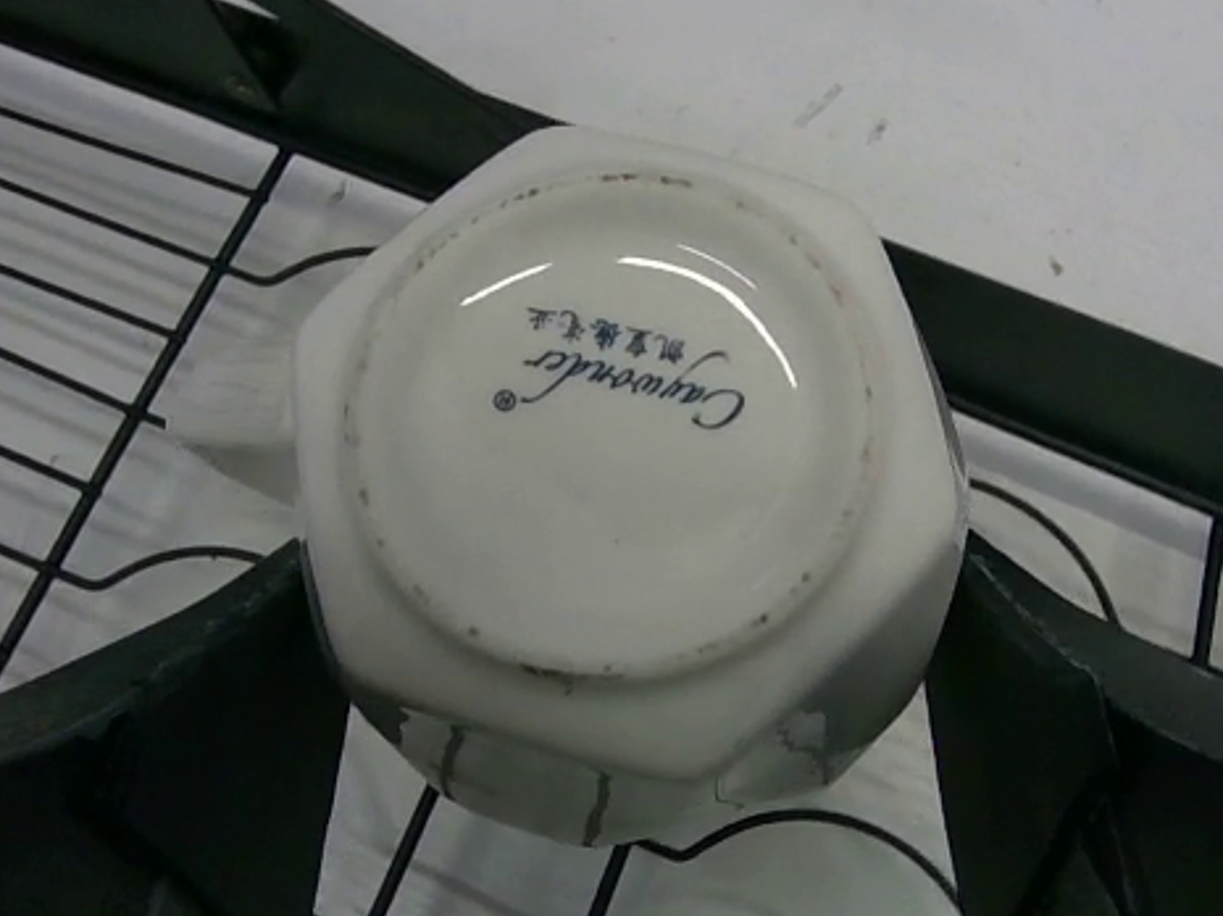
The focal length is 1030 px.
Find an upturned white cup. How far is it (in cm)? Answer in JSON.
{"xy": [614, 448], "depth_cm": 9.2}
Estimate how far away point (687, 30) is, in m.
0.26
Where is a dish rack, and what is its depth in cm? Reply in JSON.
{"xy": [1105, 388], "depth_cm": 18.2}
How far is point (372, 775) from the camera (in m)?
0.21
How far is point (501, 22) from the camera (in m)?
0.27
